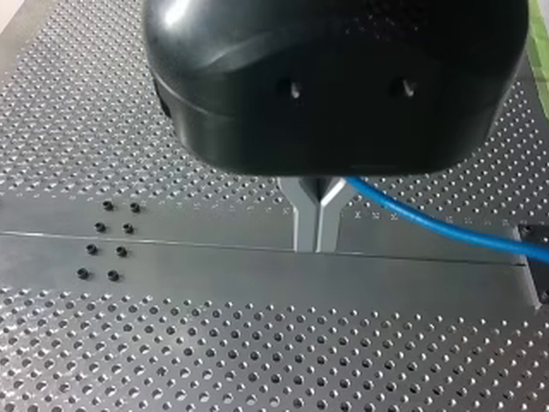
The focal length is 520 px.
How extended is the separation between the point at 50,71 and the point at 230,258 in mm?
419

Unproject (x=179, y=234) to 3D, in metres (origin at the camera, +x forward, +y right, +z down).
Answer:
(0.553, -0.101, 0.030)

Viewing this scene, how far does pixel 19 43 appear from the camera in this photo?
787 millimetres

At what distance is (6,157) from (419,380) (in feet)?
1.720

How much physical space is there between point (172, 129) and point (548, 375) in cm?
49.2

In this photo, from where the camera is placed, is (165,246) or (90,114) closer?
(165,246)

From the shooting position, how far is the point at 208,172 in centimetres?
61.5

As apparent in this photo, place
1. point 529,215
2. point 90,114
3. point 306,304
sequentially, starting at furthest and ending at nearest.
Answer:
point 90,114 → point 529,215 → point 306,304

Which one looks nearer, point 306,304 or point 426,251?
point 306,304

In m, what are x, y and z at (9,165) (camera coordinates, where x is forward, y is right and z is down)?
(0.617, -0.311, -0.047)

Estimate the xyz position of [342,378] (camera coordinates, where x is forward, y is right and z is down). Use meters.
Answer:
(0.450, 0.059, 0.150)

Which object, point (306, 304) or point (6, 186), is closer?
point (306, 304)

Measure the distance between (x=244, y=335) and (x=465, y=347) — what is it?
20.2 centimetres

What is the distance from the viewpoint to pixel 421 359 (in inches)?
18.23

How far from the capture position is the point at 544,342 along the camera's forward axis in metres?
0.475

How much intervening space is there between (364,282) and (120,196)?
285mm

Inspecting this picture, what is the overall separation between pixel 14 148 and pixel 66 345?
288 mm

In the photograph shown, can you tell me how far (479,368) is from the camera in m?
0.458

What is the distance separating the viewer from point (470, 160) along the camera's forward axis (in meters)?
0.633

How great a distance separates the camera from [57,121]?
0.672 metres

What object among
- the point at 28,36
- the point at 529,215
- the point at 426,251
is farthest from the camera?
the point at 28,36

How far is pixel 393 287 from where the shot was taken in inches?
20.20

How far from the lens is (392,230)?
1.838ft
